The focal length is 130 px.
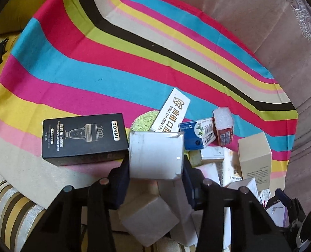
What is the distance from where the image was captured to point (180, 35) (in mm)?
346

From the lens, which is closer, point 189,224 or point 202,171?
point 189,224

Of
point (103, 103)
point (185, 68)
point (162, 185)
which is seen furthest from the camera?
point (185, 68)

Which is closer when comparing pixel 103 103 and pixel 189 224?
pixel 189 224

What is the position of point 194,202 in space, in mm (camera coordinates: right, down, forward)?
(23, 46, 64)

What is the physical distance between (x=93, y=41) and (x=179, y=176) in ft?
0.911

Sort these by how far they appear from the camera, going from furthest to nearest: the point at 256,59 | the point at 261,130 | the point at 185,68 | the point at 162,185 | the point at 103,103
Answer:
the point at 256,59, the point at 261,130, the point at 185,68, the point at 103,103, the point at 162,185

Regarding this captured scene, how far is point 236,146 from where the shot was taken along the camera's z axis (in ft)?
0.749

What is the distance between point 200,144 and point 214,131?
57 mm

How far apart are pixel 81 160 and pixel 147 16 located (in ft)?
1.379

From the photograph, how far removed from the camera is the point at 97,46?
0.661 feet

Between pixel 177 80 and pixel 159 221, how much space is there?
0.804ft

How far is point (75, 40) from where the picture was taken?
0.564 ft

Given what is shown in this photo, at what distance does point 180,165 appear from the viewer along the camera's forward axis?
10.0 cm

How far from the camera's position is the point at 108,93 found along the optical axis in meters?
0.175

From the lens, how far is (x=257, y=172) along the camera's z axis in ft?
0.447

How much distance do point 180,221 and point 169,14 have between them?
53.2 centimetres

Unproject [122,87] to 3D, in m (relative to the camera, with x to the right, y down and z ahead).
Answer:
(-0.051, -0.059, 0.189)

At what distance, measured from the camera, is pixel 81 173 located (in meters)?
0.115

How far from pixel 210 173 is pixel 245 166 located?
0.061m

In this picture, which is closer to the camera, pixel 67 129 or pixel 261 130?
pixel 67 129

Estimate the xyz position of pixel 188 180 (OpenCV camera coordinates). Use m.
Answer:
(0.023, 0.038, 0.082)

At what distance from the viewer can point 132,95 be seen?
18.9 cm
